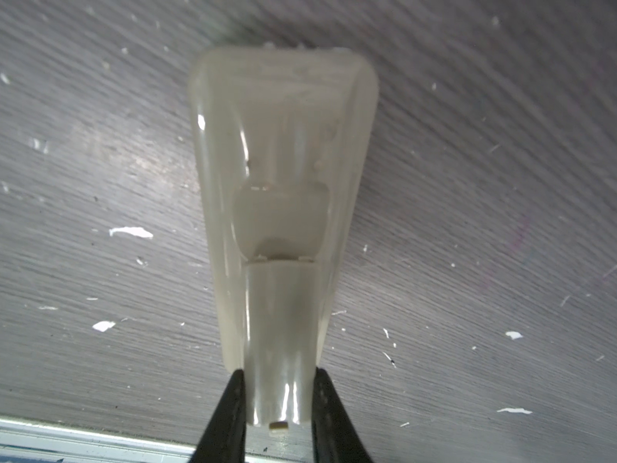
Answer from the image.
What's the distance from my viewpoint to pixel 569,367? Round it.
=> 20 centimeters
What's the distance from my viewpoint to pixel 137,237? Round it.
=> 10 centimeters
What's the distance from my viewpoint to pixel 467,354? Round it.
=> 17 centimeters
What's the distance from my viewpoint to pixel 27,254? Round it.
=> 9 centimeters
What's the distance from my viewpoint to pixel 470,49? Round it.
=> 8 centimeters
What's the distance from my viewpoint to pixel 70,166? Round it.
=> 8 centimeters
